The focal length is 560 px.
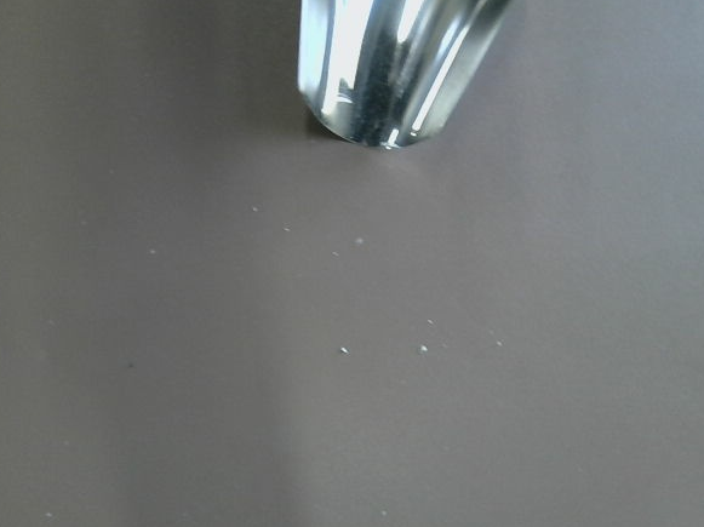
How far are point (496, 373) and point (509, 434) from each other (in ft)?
0.104

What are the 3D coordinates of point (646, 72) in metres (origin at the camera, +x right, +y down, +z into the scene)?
(0.140, -0.091, 0.266)

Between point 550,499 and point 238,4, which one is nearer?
point 238,4

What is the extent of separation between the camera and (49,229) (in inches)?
10.76

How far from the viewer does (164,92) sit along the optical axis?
10.53 inches

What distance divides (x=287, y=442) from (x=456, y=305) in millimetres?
109

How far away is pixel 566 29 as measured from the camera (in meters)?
0.264

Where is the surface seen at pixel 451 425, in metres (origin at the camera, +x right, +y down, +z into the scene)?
(0.050, 0.081, 0.281)

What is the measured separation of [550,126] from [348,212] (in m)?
0.105

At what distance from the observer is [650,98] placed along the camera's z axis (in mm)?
267

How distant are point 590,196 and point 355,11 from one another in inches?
5.54

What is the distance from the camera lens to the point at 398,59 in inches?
9.86

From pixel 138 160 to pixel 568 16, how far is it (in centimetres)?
21.6

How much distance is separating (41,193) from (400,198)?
0.174m

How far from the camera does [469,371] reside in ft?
0.915

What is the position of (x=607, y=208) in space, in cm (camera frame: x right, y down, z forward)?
(12.4, -2.6, 27.2)

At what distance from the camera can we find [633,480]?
283mm

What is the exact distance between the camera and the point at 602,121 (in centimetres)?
26.8

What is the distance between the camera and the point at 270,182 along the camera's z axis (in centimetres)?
27.1
